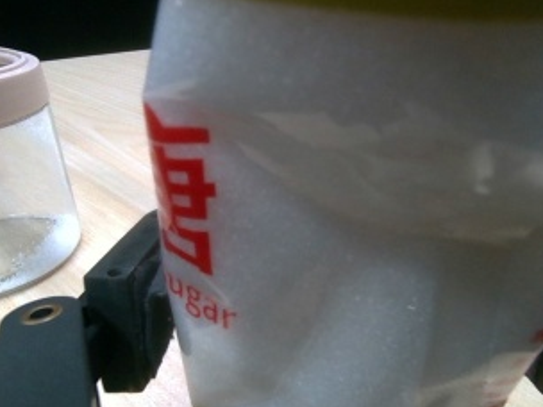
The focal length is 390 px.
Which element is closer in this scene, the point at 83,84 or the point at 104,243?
the point at 104,243

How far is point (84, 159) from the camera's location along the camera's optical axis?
30.2cm

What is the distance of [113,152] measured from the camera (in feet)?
1.028

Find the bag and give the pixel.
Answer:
(375, 207)

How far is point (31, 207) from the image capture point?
0.560ft

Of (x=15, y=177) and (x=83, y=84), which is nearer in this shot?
(x=15, y=177)

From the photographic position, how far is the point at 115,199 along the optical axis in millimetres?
253

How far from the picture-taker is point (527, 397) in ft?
0.429

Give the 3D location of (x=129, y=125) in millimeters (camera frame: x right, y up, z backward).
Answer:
(-131, 72, -365)

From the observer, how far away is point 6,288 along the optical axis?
17.6cm

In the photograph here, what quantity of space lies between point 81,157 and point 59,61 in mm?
347

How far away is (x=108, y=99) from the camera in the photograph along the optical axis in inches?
16.88

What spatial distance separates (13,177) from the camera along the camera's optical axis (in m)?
0.160

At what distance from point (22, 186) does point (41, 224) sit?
0.068 ft

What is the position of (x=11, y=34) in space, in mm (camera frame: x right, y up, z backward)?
(-417, 272, -636)

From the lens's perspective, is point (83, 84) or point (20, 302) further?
point (83, 84)

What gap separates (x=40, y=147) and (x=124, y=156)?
5.65 inches

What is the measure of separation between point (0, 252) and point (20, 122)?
0.056 m
